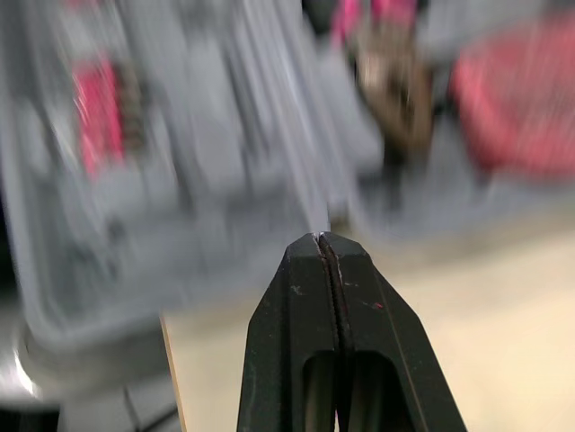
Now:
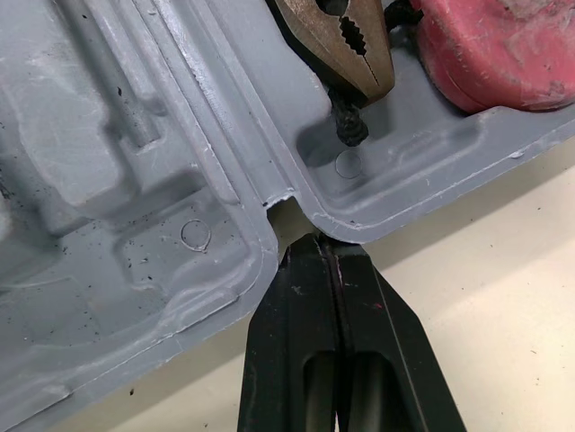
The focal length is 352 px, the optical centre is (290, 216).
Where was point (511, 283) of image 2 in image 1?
out of view
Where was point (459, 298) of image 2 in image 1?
out of view
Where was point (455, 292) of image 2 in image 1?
out of view
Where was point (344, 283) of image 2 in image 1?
on the gripper
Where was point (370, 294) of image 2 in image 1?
on the gripper
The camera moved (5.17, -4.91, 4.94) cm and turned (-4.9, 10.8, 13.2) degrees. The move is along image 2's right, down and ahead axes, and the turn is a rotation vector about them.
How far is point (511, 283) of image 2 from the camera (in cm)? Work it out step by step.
In image 1: out of view, so can't triangulate
Depth by eye ≈ 10.8 cm
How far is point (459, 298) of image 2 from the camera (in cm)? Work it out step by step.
In image 1: out of view, so can't triangulate
Depth by eye ≈ 10.8 cm
